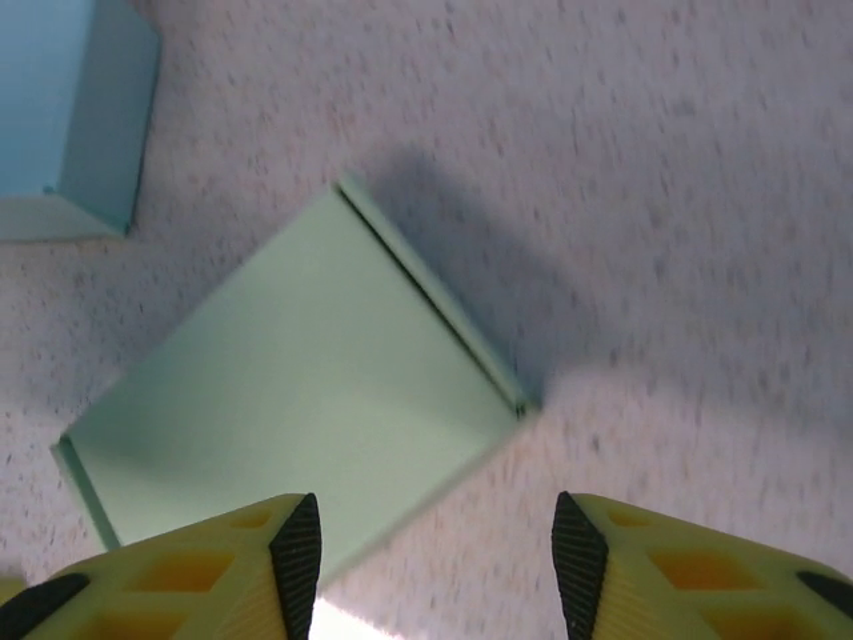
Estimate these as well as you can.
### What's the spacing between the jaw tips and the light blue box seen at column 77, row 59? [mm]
249 mm

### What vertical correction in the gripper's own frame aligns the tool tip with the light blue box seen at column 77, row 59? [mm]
up: 77 mm

